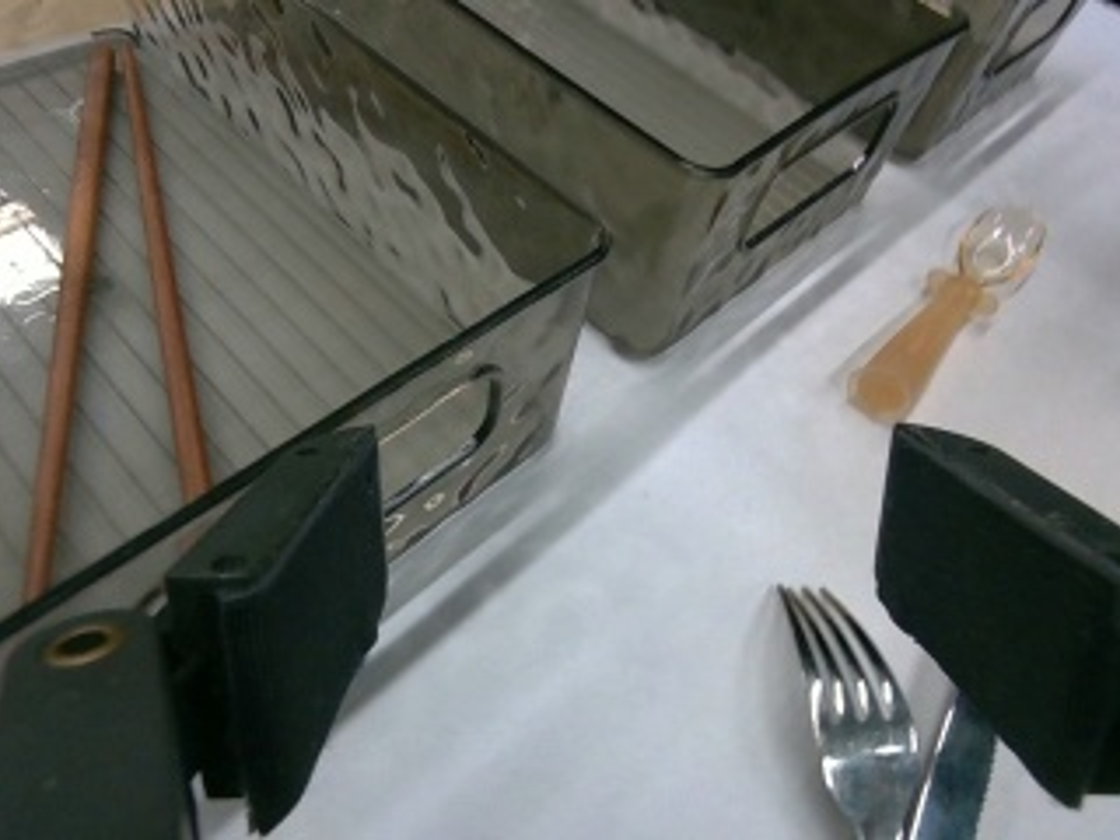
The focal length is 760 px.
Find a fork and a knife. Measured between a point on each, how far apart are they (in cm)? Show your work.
Fork: pixel (855, 708), depth: about 18.0 cm
Knife: pixel (953, 778), depth: about 17.8 cm
Offset in the image plane: about 2.8 cm
Depth offset = 18.0 - 17.8 = 0.2 cm
Total distance = sqrt(offset in the image plane^2 + depth offset^2) = sqrt(2.8^2 + 0.2^2) = 2.8 cm
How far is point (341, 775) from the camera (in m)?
0.17
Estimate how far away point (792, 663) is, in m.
0.20
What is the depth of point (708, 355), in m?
0.26
